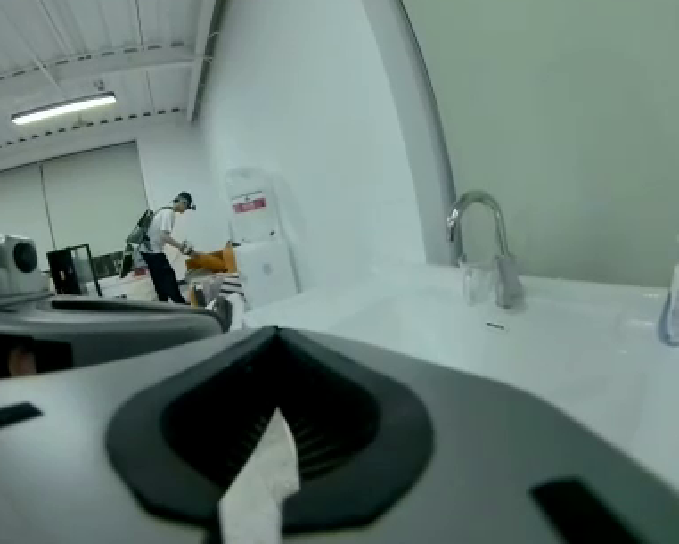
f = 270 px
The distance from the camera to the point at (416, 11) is 0.603 meters.
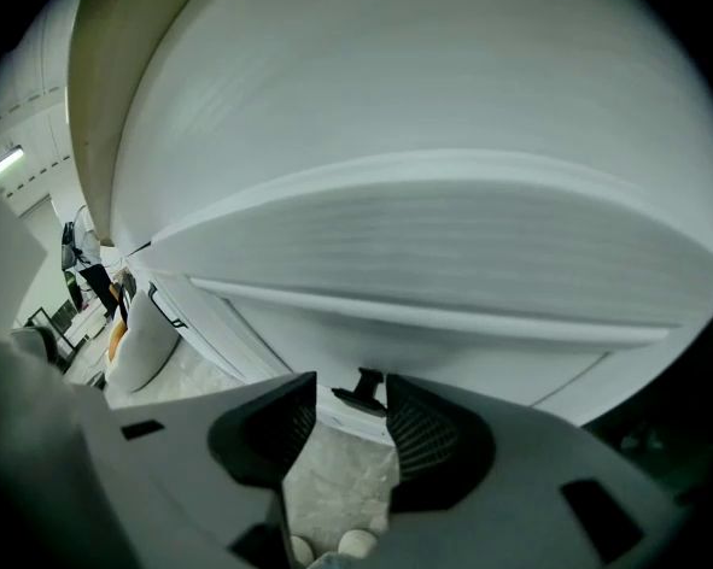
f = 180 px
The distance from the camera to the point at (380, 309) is 0.067 meters.
